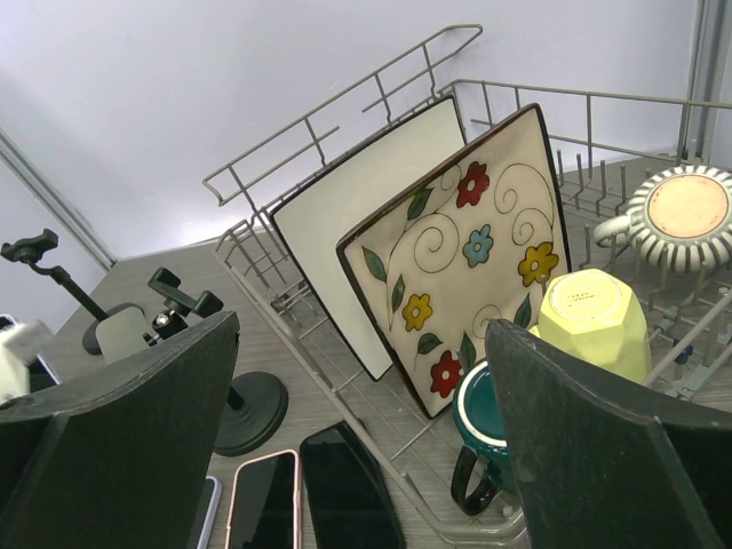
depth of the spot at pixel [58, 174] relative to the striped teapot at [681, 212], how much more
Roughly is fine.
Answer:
Depth difference is 533mm.
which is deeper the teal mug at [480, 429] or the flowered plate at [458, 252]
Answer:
It would be the flowered plate.
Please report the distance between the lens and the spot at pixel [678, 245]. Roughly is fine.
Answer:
Somewhere near 396mm.
